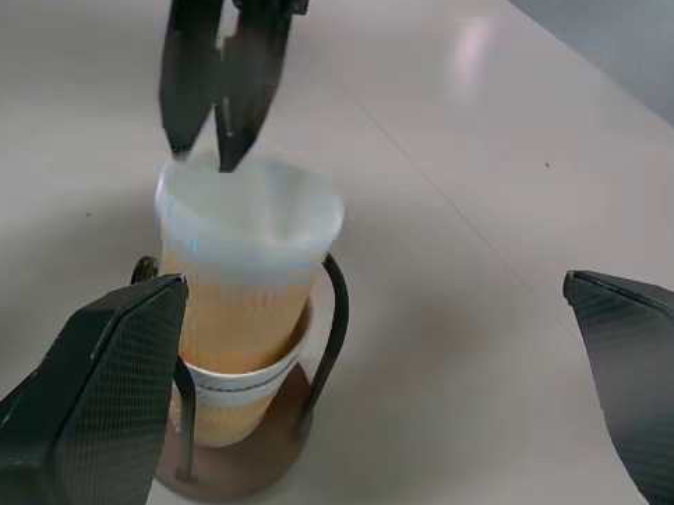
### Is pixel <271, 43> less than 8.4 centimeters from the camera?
no

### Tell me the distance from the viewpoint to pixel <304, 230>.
19.4 centimeters

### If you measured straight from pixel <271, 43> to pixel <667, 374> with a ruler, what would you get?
16.8 centimeters

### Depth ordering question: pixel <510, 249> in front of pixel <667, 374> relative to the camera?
no

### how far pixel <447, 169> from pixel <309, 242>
35.4 centimeters

